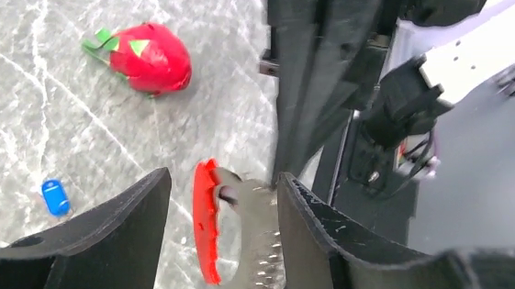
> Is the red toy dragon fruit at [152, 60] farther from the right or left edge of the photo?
right
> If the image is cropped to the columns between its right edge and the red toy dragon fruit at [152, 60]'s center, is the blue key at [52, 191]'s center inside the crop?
no
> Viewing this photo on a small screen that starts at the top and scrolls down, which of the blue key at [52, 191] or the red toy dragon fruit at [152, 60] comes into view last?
the blue key
